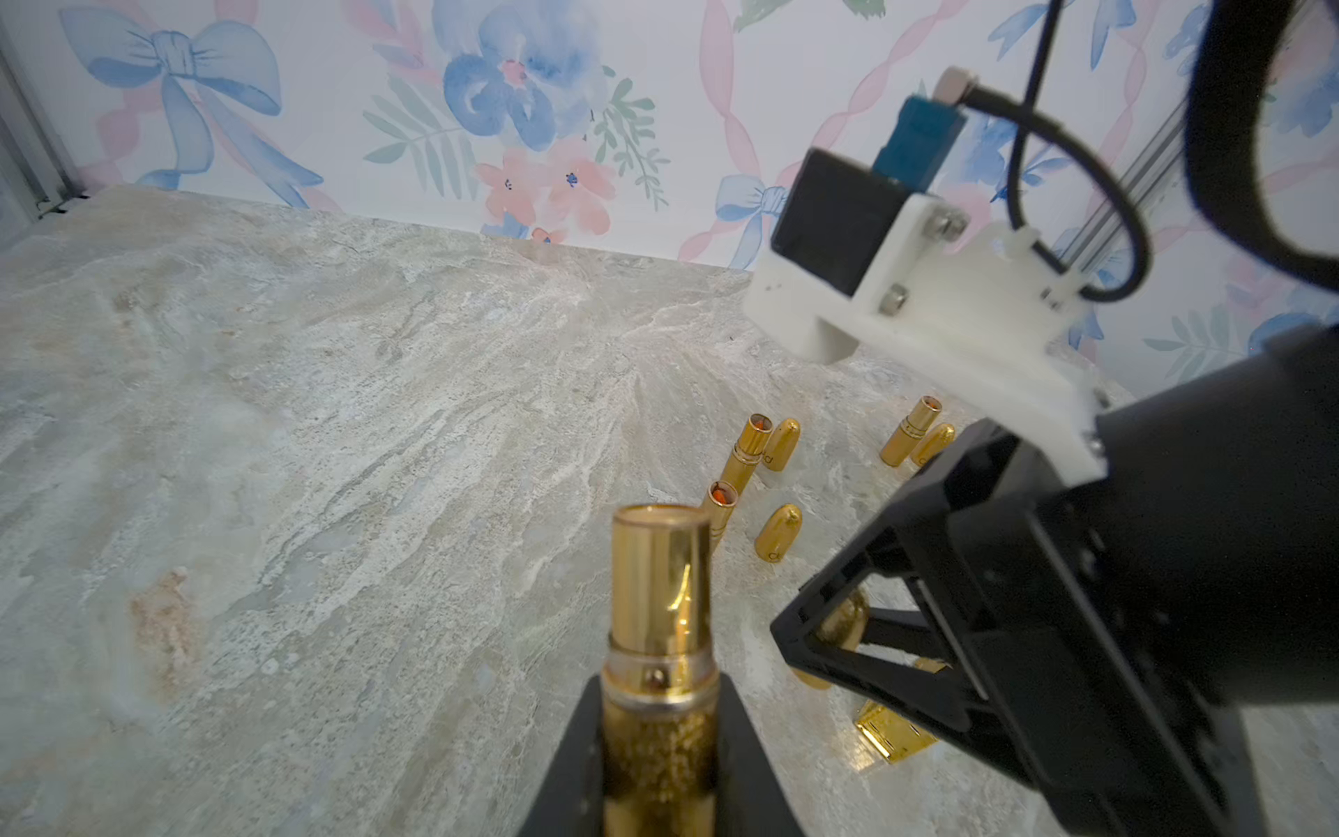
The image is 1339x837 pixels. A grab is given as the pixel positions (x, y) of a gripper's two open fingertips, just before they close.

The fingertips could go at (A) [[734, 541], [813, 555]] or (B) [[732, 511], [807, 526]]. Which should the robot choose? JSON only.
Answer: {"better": "A", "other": "slips"}

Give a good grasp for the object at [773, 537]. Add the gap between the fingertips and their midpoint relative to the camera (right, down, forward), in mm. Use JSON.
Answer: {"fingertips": [[748, 541], [798, 545]], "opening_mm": 34, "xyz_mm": [71, 71, 296]}

